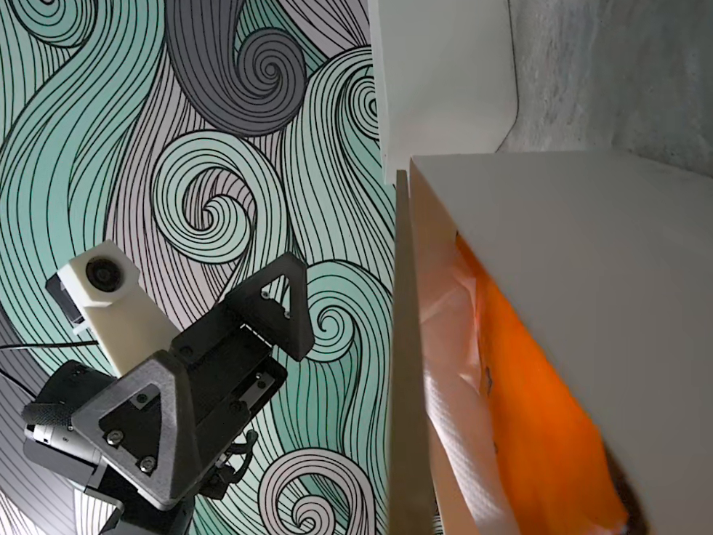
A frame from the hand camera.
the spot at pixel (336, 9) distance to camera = 0.707m.
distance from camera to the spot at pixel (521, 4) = 0.331m.
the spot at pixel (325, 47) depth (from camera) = 0.711m.
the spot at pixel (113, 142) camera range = 0.720m.
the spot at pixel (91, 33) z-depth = 0.709m.
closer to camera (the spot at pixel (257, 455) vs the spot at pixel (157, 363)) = The spot at pixel (157, 363).
